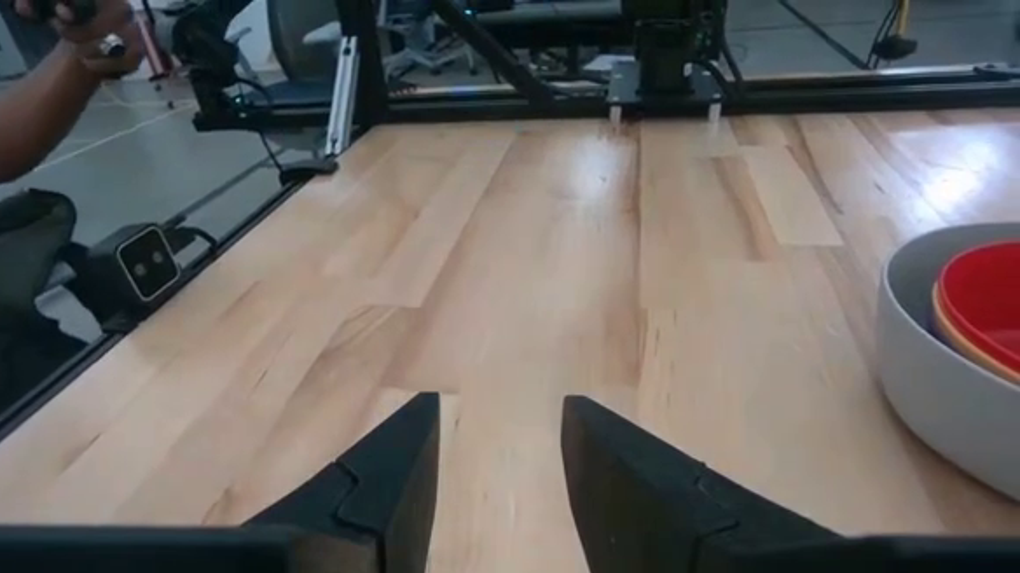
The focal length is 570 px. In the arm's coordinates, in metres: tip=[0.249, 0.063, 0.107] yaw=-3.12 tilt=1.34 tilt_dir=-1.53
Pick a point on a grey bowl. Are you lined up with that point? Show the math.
Grey bowl: pixel (952, 385)
Going straight down, the gripper lands: below the picture
Offset right in the picture ~ 0.167 m
Offset up in the picture ~ 0.079 m
Picture right, in the arm's axes = (cos(yaw), sin(yaw)) = (cos(-3.12), sin(-3.12)) = (-1.000, -0.022)
Picture up, in the arm's axes = (-sin(yaw), cos(yaw)) = (0.022, -1.000)
Move = offset right * picture right + offset up * picture up = 0.167 * (-1.000, -0.022) + 0.079 * (0.022, -1.000) = (-0.165, -0.083) m
New position = tip + move = (0.249, 0.063) + (-0.165, -0.083) = (0.084, -0.020) m
Length of the move = sqrt((-0.165)**2 + (-0.083)**2) = 0.185 m
Lined up (within 0.02 m)? 0.185 >= 0.02, so no
